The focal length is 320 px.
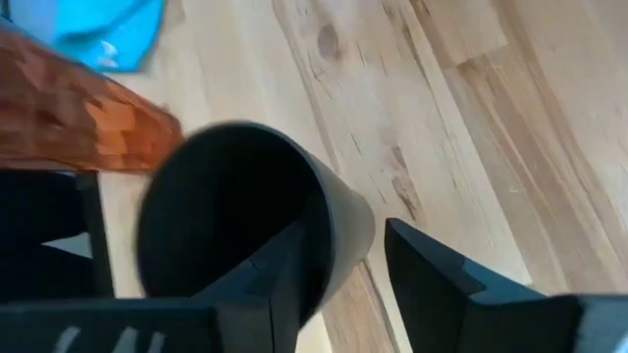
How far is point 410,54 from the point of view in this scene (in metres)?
0.229

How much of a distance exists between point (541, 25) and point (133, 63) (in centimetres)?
33.9

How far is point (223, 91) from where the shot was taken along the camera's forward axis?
277 millimetres

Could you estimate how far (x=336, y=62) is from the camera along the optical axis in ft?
0.810

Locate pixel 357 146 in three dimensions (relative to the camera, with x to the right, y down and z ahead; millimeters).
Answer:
(28, -23, 231)

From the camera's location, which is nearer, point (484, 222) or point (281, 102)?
point (484, 222)

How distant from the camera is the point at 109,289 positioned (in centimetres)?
28.3

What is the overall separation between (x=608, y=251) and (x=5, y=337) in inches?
9.50

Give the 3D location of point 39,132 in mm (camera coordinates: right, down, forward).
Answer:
(-154, -25, 175)

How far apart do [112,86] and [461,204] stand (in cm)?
24.4

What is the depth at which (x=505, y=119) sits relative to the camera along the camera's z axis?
20.2cm

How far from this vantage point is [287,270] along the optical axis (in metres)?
0.071

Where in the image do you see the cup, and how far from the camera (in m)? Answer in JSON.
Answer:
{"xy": [235, 226], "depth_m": 0.170}

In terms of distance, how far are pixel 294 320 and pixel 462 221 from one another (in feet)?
0.510

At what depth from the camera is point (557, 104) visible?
194 mm

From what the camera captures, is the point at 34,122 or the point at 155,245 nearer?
the point at 155,245

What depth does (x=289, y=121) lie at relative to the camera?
0.253 m

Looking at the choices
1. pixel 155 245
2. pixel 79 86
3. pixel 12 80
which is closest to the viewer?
pixel 155 245
